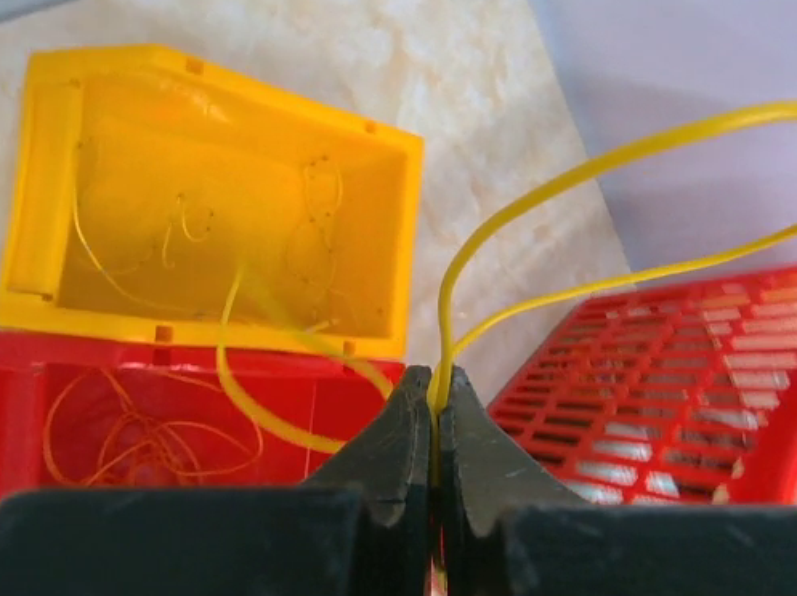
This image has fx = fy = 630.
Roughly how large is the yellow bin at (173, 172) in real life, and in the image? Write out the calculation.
Real size ~ 18.1 cm
Edge pixels: (17, 182), (415, 219)
Apparent size = sqrt((415 - 17)**2 + (219 - 182)**2) = 400 px
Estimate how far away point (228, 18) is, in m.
0.350
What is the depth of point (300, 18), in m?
0.378
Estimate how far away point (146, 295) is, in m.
0.321
